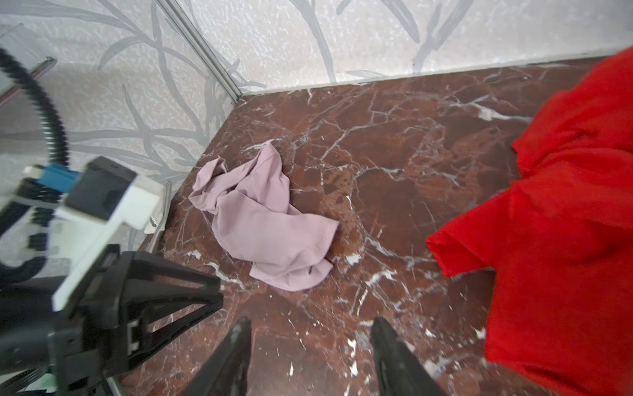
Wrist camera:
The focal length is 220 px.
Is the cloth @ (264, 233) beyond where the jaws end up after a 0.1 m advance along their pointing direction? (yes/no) yes
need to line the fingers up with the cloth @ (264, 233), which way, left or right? left
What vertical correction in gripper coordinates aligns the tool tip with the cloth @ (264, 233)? down: 0.117 m
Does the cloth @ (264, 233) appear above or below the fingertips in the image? above
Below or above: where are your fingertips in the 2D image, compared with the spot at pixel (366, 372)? above
